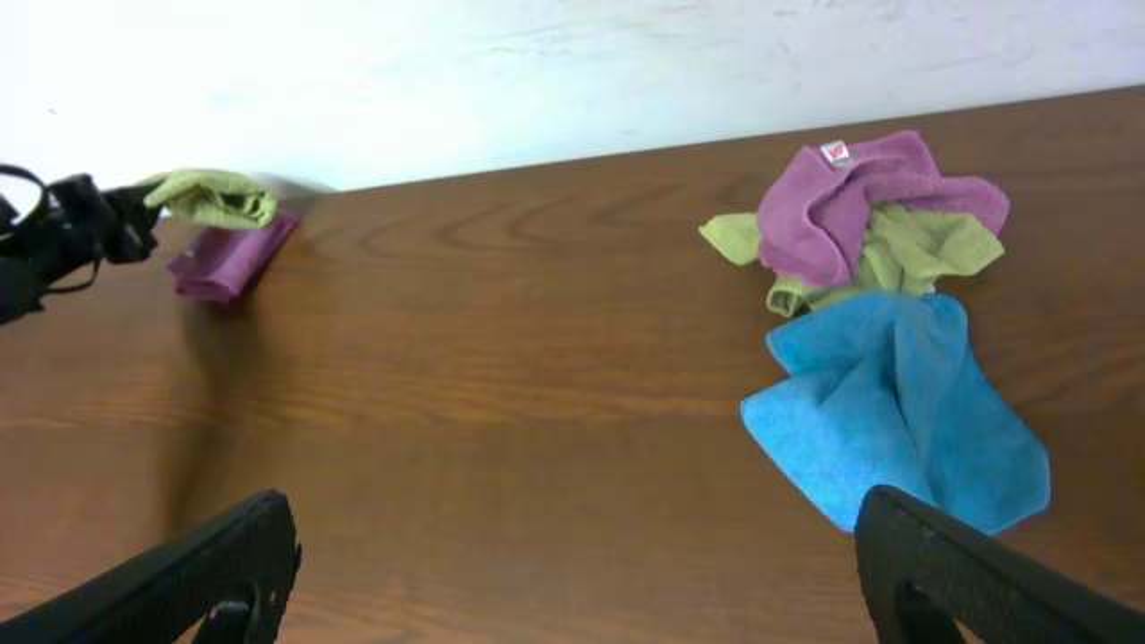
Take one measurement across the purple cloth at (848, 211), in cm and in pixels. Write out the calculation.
True span: about 21.4 cm
Edge pixels: (759, 226), (997, 188)
Apparent span = sqrt((997 - 759)^2 + (226 - 188)^2) = 241 px
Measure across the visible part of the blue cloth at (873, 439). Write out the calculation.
True span: about 17.0 cm
Edge pixels: (797, 484), (982, 376)
Apparent span = sqrt((982 - 797)^2 + (484 - 376)^2) = 214 px
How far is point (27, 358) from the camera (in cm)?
79.3
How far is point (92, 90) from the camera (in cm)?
77.6
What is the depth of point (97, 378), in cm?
73.3
